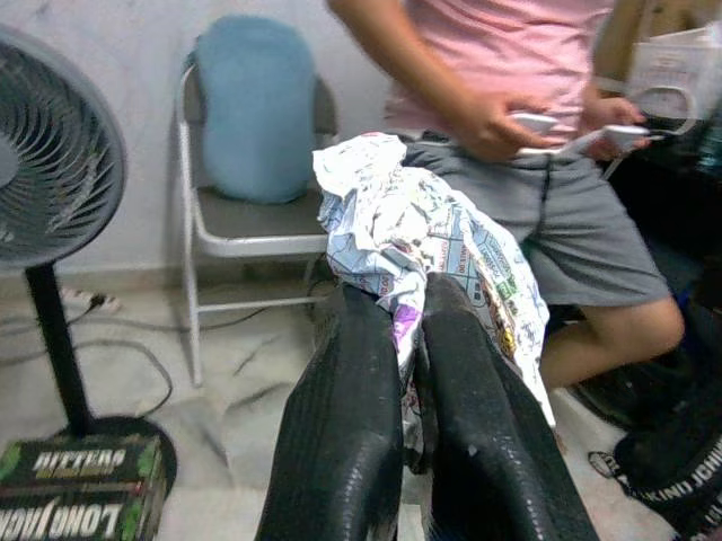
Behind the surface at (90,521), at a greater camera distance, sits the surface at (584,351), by 16.8 cm.
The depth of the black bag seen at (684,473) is 92.3 cm.
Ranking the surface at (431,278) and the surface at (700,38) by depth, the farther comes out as the surface at (700,38).
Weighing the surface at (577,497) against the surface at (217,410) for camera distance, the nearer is the surface at (577,497).
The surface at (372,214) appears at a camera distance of 9.1 cm.
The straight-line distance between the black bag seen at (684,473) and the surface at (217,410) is 99.2 cm.
